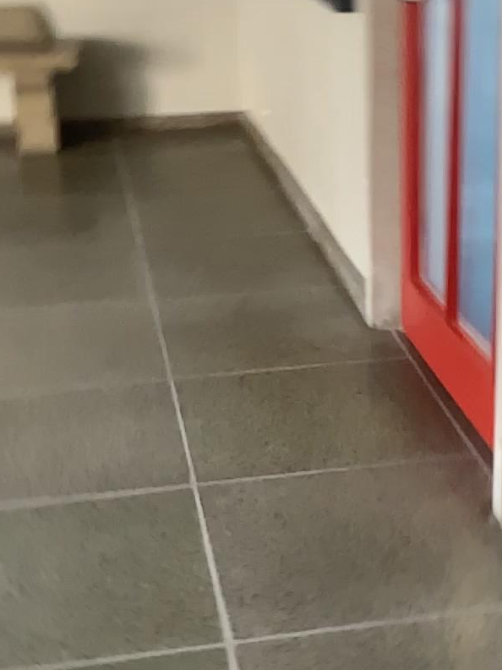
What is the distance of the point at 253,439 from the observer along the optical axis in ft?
11.2

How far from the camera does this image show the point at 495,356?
2909mm

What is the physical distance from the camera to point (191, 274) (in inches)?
183

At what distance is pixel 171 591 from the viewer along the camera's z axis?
9.03ft

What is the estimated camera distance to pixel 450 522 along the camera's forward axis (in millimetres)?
2977

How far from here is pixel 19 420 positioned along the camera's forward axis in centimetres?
357

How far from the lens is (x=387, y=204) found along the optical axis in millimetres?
3946

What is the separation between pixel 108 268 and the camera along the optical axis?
471 centimetres

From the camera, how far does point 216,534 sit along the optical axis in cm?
297

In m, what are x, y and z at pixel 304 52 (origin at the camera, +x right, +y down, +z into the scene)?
(0.20, -1.01, 4.94)
